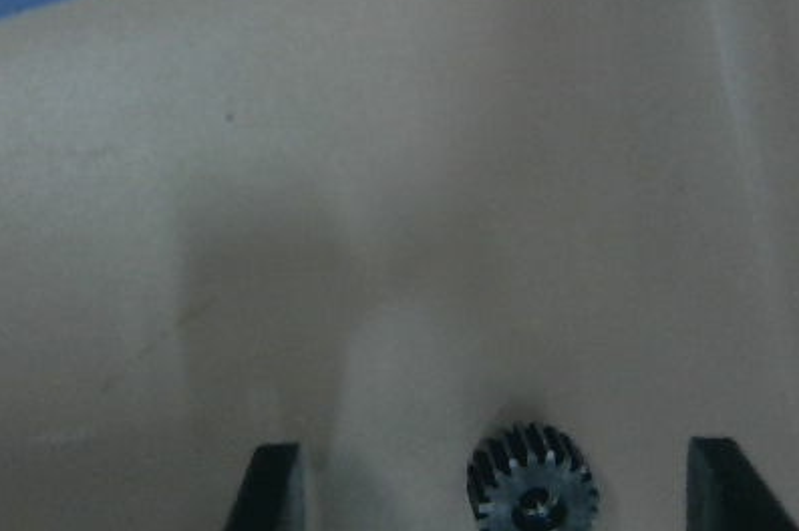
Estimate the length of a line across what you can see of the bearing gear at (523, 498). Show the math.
Actual size ~ 2.1 cm
Opposite edges: (476, 520), (586, 469)
Size in the image = sqrt((586 - 476)**2 + (520 - 469)**2) = 121 px
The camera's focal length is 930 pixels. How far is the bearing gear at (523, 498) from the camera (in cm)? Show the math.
Depth = focal length * actual size / size in the image = 930 * 2.1 / 121 = 16.1 cm
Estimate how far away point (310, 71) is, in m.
0.149
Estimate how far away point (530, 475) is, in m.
0.160
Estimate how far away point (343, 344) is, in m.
0.159
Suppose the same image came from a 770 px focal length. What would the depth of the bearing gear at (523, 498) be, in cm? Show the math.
Depth = focal length * actual size / size in the image = 770 * 2.1 / 121 = 13.4 cm
